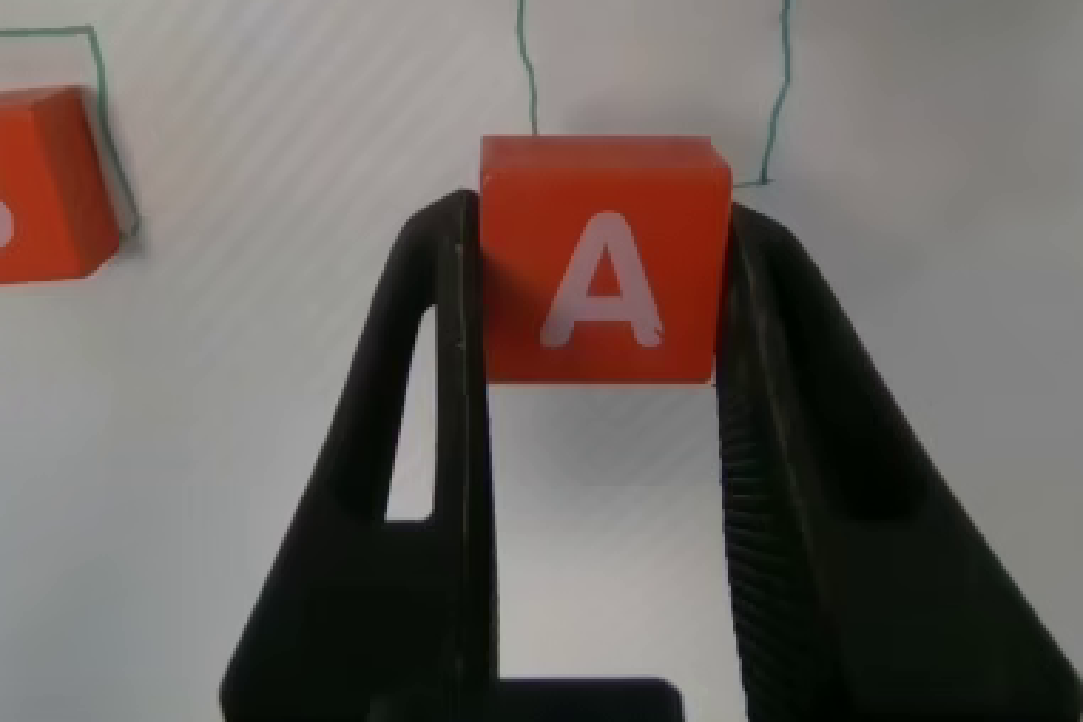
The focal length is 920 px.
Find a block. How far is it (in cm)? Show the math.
Position in the image: (601, 208)
Endpoints: (484, 260), (723, 260)
Span in the image = 723 - 484 = 239 px
Actual span: about 2.8 cm
Depth = focal length * actual span / span in the image = 920 * 2.8 / 239 = 10.8 cm
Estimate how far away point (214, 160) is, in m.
0.156
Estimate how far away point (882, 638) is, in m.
0.067
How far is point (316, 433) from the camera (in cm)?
17.6
